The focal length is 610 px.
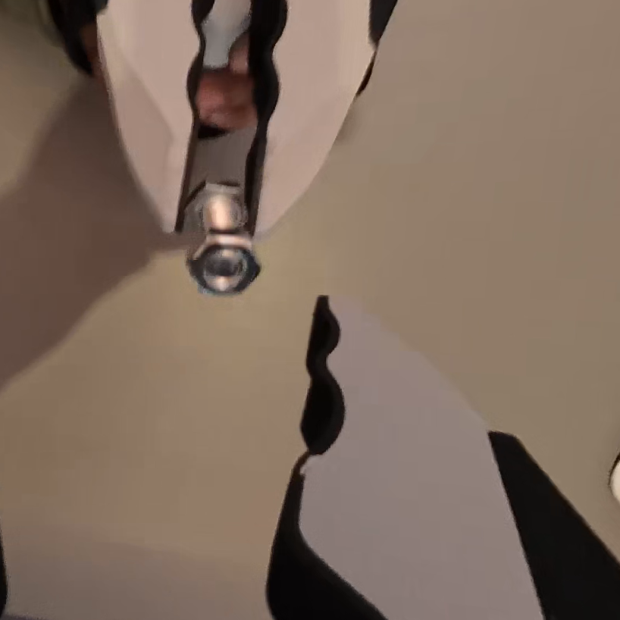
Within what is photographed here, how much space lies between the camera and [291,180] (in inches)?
5.96

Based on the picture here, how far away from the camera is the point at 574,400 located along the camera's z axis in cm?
42.3

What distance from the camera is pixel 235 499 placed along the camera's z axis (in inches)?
16.69

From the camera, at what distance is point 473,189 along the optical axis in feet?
1.212

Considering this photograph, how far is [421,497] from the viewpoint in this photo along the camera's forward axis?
0.084 metres

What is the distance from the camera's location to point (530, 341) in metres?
0.406

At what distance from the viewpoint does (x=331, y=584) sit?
2.73 inches

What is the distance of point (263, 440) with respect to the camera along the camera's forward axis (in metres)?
0.410

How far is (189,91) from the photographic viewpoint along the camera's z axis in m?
0.149
